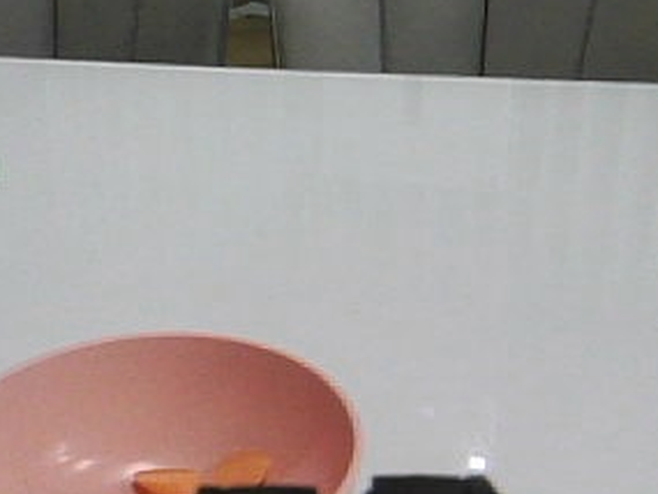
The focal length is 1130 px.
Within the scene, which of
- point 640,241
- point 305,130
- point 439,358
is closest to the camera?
point 439,358

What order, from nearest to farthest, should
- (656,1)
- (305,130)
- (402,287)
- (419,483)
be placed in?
(419,483) → (402,287) → (305,130) → (656,1)

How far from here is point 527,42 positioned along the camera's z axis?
4.064 feet

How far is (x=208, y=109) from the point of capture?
83.3 cm

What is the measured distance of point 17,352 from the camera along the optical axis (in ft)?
1.711

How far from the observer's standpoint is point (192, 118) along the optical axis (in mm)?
817

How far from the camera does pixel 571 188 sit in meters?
0.697

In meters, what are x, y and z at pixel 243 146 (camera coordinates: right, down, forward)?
(-0.058, -0.068, 0.763)

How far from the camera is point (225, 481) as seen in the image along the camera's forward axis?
409 millimetres

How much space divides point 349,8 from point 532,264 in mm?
670

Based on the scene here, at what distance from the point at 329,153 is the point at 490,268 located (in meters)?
0.193

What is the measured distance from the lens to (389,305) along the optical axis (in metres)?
0.559

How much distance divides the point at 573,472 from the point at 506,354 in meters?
0.091

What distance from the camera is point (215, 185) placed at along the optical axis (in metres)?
0.700

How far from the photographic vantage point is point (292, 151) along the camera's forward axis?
0.758 metres

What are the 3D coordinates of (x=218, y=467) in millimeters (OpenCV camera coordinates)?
(-41, 82, 418)

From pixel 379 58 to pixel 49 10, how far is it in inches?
15.56

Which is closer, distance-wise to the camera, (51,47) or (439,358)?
(439,358)

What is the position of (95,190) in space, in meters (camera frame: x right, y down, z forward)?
(-0.144, -0.035, 0.697)

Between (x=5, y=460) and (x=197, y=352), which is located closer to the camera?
(x=5, y=460)

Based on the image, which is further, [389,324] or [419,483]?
[389,324]

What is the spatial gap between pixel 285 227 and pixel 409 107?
22.7 cm

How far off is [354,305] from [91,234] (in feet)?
0.558
